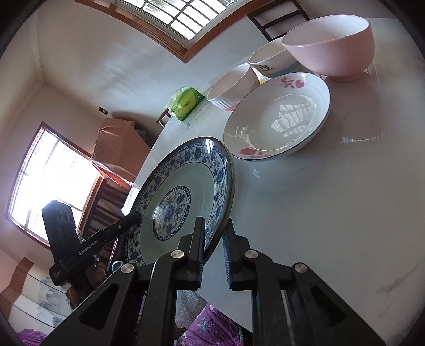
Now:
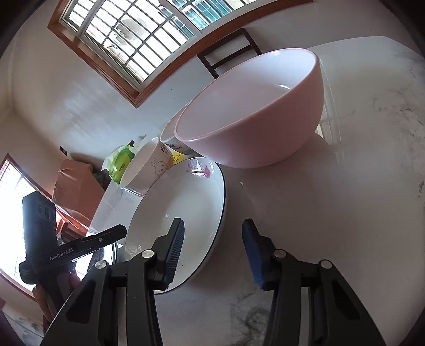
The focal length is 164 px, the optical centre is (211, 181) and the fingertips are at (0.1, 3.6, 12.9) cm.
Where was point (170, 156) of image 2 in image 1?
[259, 78]
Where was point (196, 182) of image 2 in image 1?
[289, 92]
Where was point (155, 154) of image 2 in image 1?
[250, 72]
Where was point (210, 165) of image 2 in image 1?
[303, 79]
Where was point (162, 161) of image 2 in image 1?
[254, 79]
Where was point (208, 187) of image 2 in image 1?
[304, 93]
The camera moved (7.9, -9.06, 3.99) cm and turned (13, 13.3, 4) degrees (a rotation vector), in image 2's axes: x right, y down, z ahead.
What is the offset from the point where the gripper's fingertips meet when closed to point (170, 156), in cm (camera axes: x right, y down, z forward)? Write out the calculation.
In image 1: (259, 78)
Lens distortion: too large to triangulate
Depth by eye ≈ 26.0 cm
Right of the camera ≈ -6.7 cm
Down from the camera ≈ -4.0 cm
From the fingertips = (right, down, depth) - fingertips = (-6.7, -4.0, 26.0) - (0.1, 3.6, 12.9) = (-6.8, -7.6, 13.1) cm
Is that point where the fingertips would close? no
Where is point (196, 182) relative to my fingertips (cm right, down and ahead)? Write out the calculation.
In image 1: (289, 92)
Lens distortion: too large to triangulate
Depth by eye ≈ 20.8 cm
Right of the camera = (x - centre x) × depth / focal length = (196 - 211) × 20.8 / 164 = -1.9 cm
Down from the camera = (y - centre y) × depth / focal length = (182 - 181) × 20.8 / 164 = 0.1 cm
From the fingertips = (right, down, depth) - fingertips = (-1.9, 0.1, 20.8) - (0.1, 3.6, 12.9) = (-2.0, -3.5, 7.9) cm
Is that point where the fingertips would close? no
